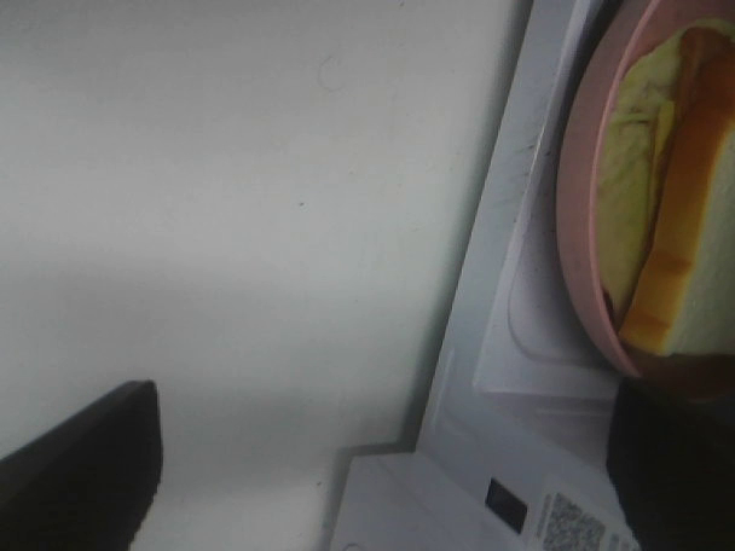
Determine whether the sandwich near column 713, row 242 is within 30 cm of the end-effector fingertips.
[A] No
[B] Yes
B
